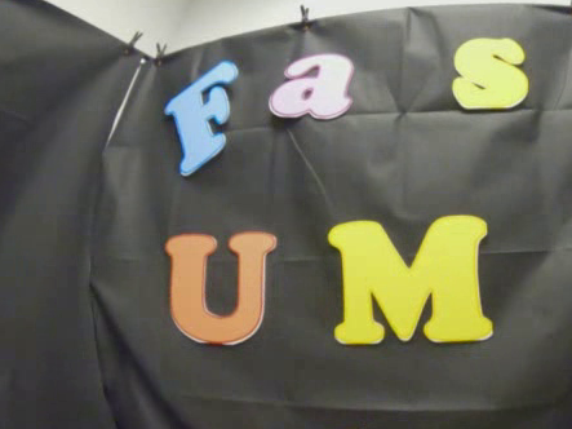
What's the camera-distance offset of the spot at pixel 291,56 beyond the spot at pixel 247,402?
212 mm
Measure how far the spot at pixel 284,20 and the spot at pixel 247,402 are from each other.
1252 mm
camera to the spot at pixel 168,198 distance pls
1143 mm
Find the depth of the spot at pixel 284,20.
1245 mm
